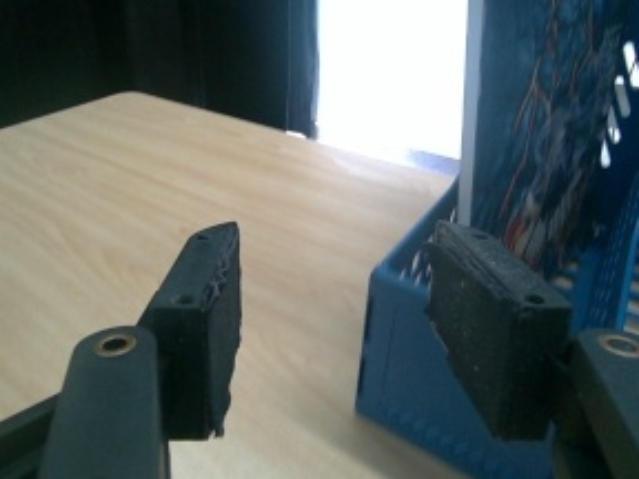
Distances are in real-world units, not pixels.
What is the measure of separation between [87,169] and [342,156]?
25.2 centimetres

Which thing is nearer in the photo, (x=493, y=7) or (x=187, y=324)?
(x=187, y=324)

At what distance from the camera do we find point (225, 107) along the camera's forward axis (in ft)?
5.323

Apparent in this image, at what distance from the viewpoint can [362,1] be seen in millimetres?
1761

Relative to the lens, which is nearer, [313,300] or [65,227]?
[313,300]

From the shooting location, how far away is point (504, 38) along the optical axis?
0.190 m

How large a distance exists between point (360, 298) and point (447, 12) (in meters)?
1.595

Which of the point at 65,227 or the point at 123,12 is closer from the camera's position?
the point at 65,227

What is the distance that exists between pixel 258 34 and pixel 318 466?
1445mm

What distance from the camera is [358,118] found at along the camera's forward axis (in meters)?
1.999

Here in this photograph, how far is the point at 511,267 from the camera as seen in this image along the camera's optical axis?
8.5 centimetres

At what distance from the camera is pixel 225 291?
8.2cm

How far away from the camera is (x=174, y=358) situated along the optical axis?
7.2cm

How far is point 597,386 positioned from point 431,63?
183.1cm

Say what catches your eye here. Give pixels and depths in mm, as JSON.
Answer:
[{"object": "book", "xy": [546, 111], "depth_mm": 249}]

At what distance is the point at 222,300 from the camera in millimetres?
81

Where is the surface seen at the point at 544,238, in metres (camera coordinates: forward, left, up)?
(0.299, -0.136, 0.001)

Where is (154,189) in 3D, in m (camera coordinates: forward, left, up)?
(0.424, 0.148, 0.045)
